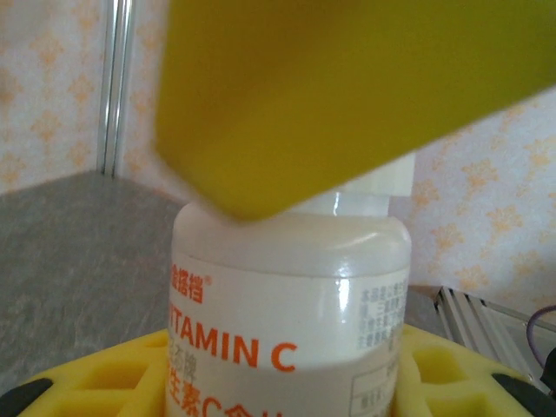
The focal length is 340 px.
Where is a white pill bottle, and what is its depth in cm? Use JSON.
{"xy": [287, 306], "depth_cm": 5.1}
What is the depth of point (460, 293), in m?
0.64
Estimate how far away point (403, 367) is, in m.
0.07
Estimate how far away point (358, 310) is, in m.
0.05
